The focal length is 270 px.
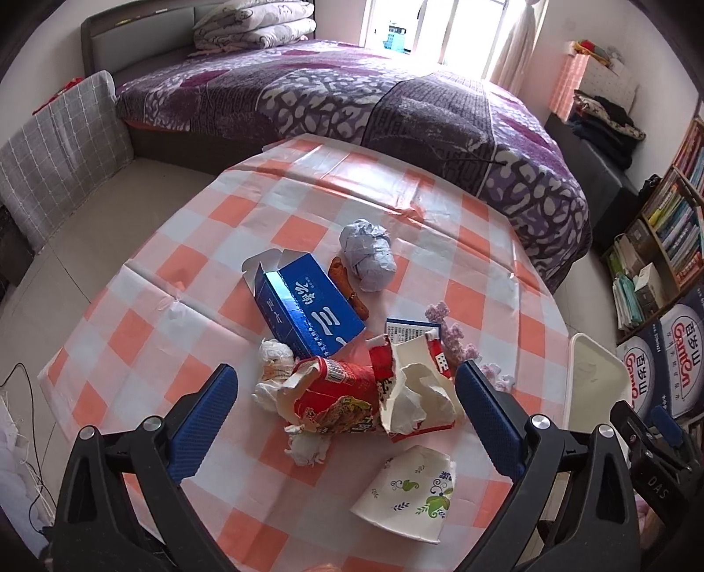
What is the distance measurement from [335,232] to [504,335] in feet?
0.86

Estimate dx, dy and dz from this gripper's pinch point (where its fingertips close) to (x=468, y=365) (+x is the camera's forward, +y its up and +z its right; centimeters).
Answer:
(-3.3, 0.5, 4.9)

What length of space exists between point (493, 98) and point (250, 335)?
4.316 feet

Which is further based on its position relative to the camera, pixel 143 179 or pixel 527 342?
pixel 143 179

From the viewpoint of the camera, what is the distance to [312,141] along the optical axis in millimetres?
457

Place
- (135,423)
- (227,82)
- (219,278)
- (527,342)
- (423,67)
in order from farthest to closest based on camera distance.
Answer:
1. (423,67)
2. (227,82)
3. (527,342)
4. (219,278)
5. (135,423)

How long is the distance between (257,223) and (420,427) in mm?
288

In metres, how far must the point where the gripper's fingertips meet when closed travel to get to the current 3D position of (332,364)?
0.04

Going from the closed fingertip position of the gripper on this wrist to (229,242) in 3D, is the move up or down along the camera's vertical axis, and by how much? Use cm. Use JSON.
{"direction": "up", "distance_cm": 9.3}

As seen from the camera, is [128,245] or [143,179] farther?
[143,179]

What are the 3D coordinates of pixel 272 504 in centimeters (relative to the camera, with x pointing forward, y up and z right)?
(17.1, -18.0, -6.3)

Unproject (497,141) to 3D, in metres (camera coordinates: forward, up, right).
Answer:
(0.458, 0.329, 0.330)

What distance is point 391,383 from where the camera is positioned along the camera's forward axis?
0.586 ft

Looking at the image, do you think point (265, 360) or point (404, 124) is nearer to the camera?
point (265, 360)

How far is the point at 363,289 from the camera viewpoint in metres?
0.29

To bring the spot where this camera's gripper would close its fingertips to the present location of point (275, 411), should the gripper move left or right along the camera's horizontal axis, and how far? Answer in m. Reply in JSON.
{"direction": "left", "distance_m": 0.057}

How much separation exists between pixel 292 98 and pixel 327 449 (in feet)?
2.08

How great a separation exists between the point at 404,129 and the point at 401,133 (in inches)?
0.44

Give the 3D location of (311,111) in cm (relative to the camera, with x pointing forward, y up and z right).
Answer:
(48.7, 38.9, -7.6)

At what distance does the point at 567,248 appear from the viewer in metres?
0.46

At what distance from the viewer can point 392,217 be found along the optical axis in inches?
14.41

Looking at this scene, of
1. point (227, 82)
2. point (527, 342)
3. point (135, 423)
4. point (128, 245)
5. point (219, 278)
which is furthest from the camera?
point (128, 245)

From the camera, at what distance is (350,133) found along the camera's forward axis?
0.49m

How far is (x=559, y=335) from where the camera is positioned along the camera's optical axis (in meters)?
0.34

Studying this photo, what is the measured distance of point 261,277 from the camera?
249 mm

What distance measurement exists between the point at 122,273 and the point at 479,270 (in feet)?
1.57

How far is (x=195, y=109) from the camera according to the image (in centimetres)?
55.1
